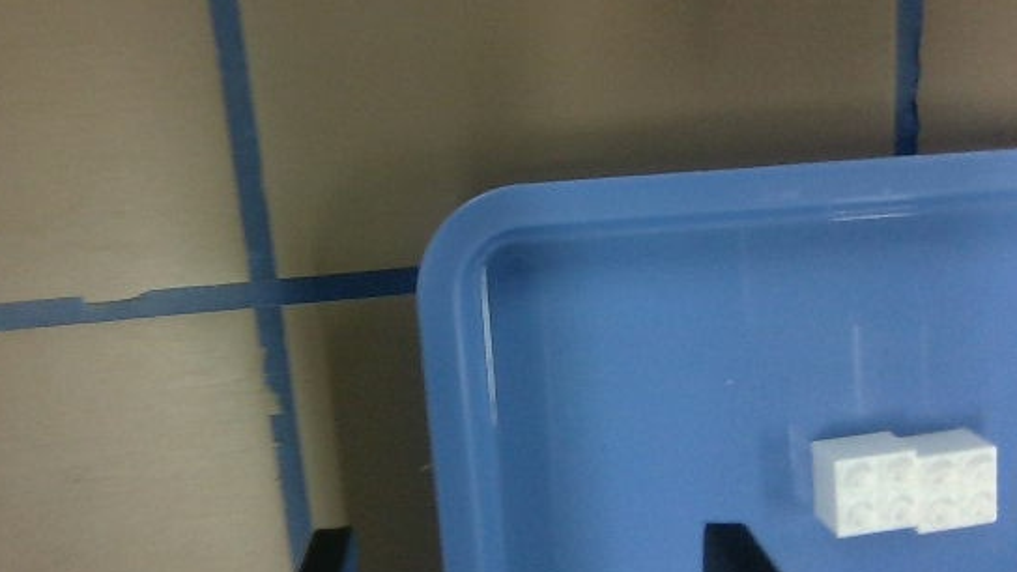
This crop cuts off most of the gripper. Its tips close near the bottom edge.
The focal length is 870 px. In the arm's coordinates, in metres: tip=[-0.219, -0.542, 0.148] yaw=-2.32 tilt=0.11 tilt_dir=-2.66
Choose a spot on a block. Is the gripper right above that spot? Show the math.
Block: pixel (862, 473)
Where the gripper would land: (457, 367)
Gap right in the picture ≈ 0.151 m
Gap up in the picture ≈ -0.051 m
Picture right, in the arm's axes = (cos(yaw), sin(yaw)) = (cos(-2.32), sin(-2.32)) = (-0.681, -0.732)
Picture up, in the arm's axes = (-sin(yaw), cos(yaw)) = (0.732, -0.681)
Move = gap right * picture right + gap up * picture up = 0.151 * (-0.681, -0.732) + (-0.051) * (0.732, -0.681) = (-0.140, -0.076) m
Goal = tip + move = (-0.219, -0.542) + (-0.140, -0.076) = (-0.359, -0.618) m
Length of the move = sqrt((-0.140)^2 + (-0.076)^2) = 0.159 m
Lined up (within 0.02 m)? 0.159 >= 0.02, so no
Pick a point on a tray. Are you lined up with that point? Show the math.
Tray: pixel (647, 343)
Where the gripper would land: (457, 367)
Gap right in the picture ≈ 0.074 m
Gap up in the picture ≈ -0.002 m
Picture right, in the arm's axes = (cos(yaw), sin(yaw)) = (cos(-2.32), sin(-2.32)) = (-0.681, -0.732)
Picture up, in the arm's axes = (-sin(yaw), cos(yaw)) = (0.732, -0.681)
Move = gap right * picture right + gap up * picture up = 0.074 * (-0.681, -0.732) + (-0.002) * (0.732, -0.681) = (-0.052, -0.053) m
Goal = tip + move = (-0.219, -0.542) + (-0.052, -0.053) = (-0.271, -0.595) m
Length of the move = sqrt((-0.052)^2 + (-0.053)^2) = 0.074 m
Lined up (within 0.02 m)? 0.074 >= 0.02, so no
